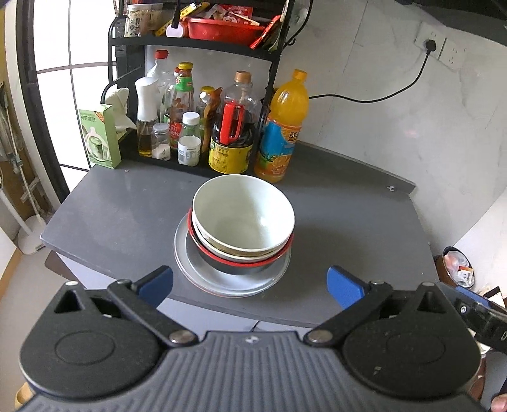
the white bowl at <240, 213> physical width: 15.6 centimeters
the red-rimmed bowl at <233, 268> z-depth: 33.3 centimeters
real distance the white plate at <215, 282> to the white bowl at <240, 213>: 12.9 centimeters
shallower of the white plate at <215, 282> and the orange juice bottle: The white plate
